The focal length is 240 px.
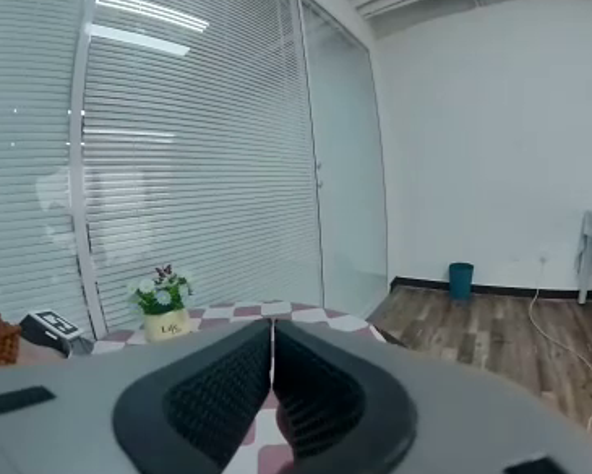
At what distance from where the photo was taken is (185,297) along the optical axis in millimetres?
583

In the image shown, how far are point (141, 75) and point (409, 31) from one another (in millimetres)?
2615

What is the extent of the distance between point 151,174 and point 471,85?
8.364 feet

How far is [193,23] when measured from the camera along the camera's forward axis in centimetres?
68.8

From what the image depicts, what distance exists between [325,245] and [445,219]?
1.388m

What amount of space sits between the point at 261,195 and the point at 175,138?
0.426 meters

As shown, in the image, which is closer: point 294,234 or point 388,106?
point 294,234

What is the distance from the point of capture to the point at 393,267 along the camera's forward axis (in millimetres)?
2364

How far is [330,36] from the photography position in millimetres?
1424

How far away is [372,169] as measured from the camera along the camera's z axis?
6.318ft

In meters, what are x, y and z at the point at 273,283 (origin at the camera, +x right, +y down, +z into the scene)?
(-0.101, 0.210, 1.106)

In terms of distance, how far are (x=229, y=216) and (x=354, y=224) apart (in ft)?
3.364

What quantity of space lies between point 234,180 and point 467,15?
2718mm

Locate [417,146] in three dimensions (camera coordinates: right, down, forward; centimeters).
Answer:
(116.2, -82.4, 209.5)

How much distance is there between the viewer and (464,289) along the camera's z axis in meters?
1.951

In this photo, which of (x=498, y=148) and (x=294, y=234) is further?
(x=498, y=148)

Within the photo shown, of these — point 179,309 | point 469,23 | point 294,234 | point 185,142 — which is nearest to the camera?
point 179,309

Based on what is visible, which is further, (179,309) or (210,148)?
(210,148)

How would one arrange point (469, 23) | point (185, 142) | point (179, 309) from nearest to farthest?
point (179, 309) → point (185, 142) → point (469, 23)

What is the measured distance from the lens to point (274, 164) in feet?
3.526

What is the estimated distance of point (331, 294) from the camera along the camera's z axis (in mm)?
1503

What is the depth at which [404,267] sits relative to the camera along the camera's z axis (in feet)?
7.774

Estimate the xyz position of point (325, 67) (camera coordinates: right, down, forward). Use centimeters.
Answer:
(20.5, -109.9, 137.1)
